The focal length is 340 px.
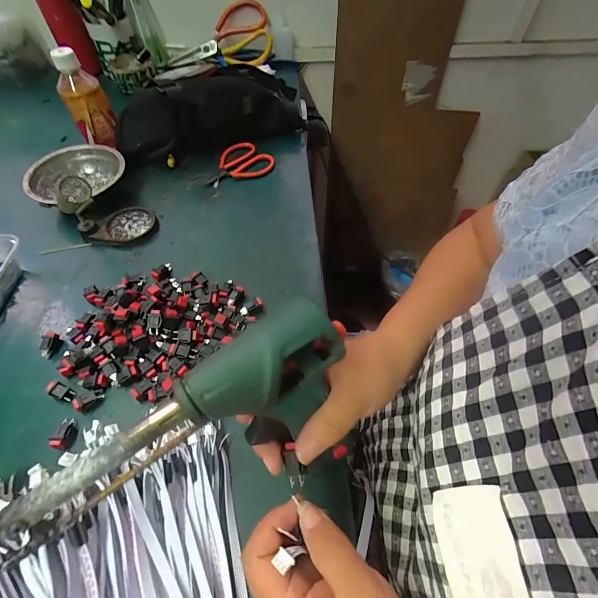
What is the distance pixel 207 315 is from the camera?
0.363 meters

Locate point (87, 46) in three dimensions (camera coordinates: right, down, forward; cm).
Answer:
(-39.2, -46.7, 62.5)

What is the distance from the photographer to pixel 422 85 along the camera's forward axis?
656 mm

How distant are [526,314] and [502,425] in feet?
0.198

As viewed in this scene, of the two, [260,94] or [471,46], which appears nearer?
[260,94]

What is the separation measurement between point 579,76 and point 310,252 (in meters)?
0.751

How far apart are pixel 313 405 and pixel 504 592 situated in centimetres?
12.1

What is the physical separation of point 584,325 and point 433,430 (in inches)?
3.83

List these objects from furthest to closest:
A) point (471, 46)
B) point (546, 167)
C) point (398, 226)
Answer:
point (398, 226) → point (471, 46) → point (546, 167)

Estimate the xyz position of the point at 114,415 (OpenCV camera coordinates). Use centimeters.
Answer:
(-17.3, 10.9, 31.6)

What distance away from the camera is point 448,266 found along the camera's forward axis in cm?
31.7

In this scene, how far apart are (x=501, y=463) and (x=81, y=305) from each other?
41.6cm

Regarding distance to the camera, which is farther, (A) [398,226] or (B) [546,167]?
(A) [398,226]

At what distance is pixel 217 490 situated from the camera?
0.269 meters

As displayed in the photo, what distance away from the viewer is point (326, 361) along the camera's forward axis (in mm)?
188

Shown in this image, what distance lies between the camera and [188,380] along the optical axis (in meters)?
0.166

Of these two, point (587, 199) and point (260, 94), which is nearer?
point (587, 199)

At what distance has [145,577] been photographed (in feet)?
0.753

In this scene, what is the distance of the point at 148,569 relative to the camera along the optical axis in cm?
23.2

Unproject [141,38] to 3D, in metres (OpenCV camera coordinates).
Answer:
(-0.299, -0.493, 0.639)

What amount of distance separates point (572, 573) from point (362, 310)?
985mm

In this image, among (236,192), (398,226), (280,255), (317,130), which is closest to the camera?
(280,255)

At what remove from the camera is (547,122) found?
0.783 m
